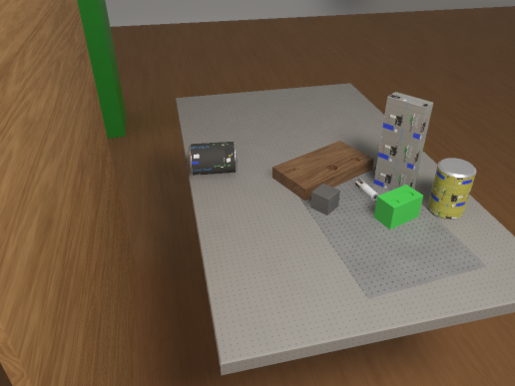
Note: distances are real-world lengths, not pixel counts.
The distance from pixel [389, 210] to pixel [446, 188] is 12 cm.
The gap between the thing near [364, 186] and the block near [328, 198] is 8 cm.
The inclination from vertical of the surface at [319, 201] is 1 deg.
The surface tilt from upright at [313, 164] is 90 deg.
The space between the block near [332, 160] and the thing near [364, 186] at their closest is 3 cm.
